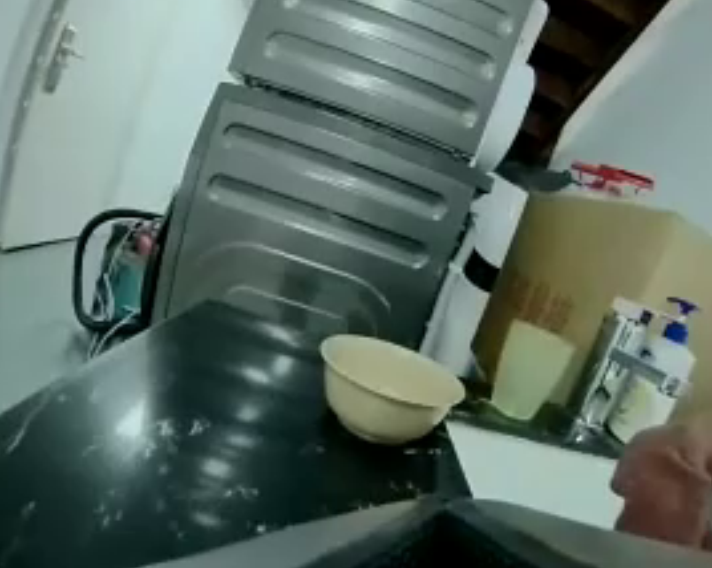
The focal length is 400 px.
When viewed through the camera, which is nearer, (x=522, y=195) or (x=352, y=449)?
(x=352, y=449)

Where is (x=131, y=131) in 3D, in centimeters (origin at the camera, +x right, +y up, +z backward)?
(-150.7, 100.9, -251.6)

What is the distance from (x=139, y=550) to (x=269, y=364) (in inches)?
9.00

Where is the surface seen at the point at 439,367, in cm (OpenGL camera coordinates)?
(7.2, -7.3, -33.9)

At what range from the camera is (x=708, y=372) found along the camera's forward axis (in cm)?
49.8

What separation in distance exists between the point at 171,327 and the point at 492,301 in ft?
2.727

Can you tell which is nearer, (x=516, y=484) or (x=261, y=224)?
(x=516, y=484)

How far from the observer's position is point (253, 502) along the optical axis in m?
0.196

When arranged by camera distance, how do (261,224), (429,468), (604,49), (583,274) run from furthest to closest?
1. (604,49)
2. (261,224)
3. (583,274)
4. (429,468)

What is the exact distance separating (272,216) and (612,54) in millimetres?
1861

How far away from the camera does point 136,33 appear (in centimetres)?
213.7

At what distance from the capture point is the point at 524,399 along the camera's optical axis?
40.8cm

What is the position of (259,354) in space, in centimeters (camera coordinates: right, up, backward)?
(-9.4, -6.7, -38.6)

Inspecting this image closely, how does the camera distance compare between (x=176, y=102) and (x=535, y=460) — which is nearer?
(x=535, y=460)

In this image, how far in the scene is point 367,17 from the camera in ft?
2.122

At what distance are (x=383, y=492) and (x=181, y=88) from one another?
131.02 inches

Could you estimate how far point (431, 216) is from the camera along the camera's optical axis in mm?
713

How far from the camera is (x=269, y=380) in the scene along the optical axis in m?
0.339

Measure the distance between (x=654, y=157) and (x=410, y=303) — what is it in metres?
1.326

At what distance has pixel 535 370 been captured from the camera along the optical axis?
39.9 centimetres

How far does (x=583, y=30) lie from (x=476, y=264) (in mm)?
1356

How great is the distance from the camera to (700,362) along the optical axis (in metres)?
0.493

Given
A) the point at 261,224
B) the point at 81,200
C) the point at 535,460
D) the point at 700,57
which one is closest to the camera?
the point at 535,460
